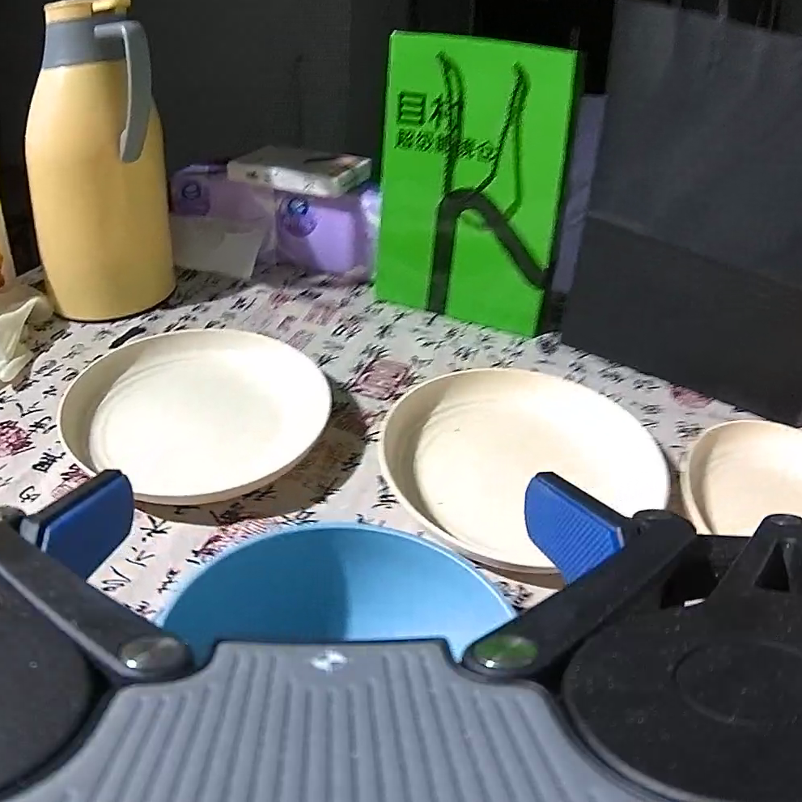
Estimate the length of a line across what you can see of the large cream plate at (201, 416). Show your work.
Physical span ≈ 19.9 cm
Edge pixels: (61, 435), (330, 397)
Span in the image = √((330 − 61)² + (435 − 397)²) = 272 px
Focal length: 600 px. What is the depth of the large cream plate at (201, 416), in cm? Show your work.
Distance from the camera = focal length × physical span / span in the image = 600 × 19.9 / 272 = 43.9 cm
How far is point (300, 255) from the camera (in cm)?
68.1
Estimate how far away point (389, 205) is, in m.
0.586
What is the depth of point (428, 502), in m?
0.380
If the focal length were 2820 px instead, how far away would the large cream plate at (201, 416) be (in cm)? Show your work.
Distance from the camera = focal length × physical span / span in the image = 2820 × 19.9 / 272 = 206.3 cm
